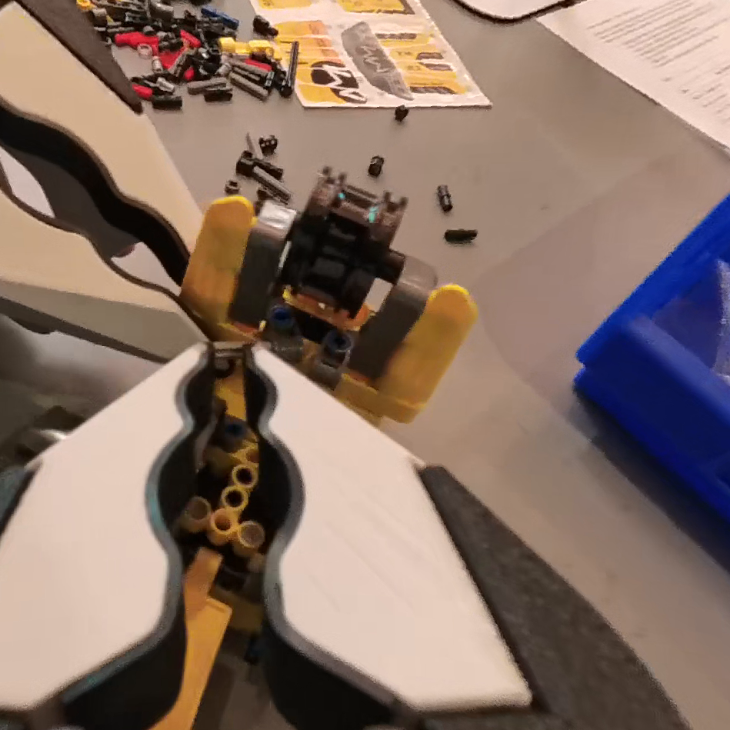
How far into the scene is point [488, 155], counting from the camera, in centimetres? 39.6 centimetres
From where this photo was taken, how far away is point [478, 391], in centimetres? 28.7 centimetres
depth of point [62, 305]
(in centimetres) 14.1 centimetres
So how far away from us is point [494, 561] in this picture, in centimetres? 8.4 centimetres
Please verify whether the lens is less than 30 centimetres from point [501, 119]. No
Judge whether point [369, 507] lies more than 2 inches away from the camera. Yes
